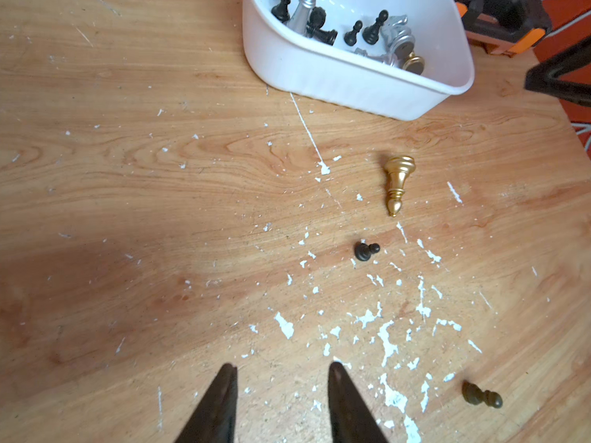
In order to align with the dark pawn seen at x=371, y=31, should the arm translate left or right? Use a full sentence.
The side of the gripper that the dark pawn seen at x=371, y=31 is on is the right.
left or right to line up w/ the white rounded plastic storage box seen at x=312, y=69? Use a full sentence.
Relative to the gripper, the white rounded plastic storage box seen at x=312, y=69 is on the right.
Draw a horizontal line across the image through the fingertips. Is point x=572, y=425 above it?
No.
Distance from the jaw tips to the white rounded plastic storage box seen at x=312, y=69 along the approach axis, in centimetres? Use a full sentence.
The gripper's remaining advance to be level with the white rounded plastic storage box seen at x=312, y=69 is 19.9 centimetres.
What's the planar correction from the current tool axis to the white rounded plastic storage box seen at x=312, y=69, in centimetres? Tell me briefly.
You'd move 2.7 centimetres to the right and 9.9 centimetres up.
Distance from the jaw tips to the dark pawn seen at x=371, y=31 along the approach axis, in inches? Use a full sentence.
Measured along the approach axis, the fingertips are short of the dark pawn seen at x=371, y=31 by 12.7 inches.
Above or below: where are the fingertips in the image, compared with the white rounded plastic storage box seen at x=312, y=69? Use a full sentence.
In the image, the fingertips are below the white rounded plastic storage box seen at x=312, y=69.
